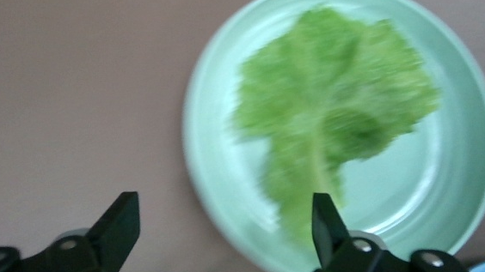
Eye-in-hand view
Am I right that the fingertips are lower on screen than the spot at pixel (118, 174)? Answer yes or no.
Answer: Yes.
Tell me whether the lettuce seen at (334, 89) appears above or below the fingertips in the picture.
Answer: Above.
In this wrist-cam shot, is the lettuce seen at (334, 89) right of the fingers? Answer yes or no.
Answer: yes
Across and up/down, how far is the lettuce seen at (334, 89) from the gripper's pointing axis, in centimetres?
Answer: 6.8 cm to the right, then 5.7 cm up.
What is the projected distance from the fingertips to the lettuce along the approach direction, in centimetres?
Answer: 6.1 cm.
